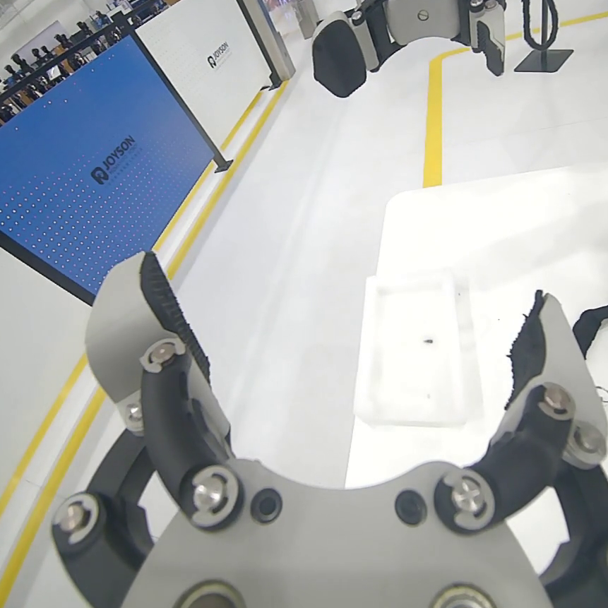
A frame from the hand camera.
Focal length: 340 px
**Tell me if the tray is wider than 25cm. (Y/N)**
N

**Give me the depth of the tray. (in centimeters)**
62.1cm

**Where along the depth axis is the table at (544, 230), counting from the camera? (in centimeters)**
63.1cm

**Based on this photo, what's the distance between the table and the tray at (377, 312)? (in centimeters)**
35.4cm

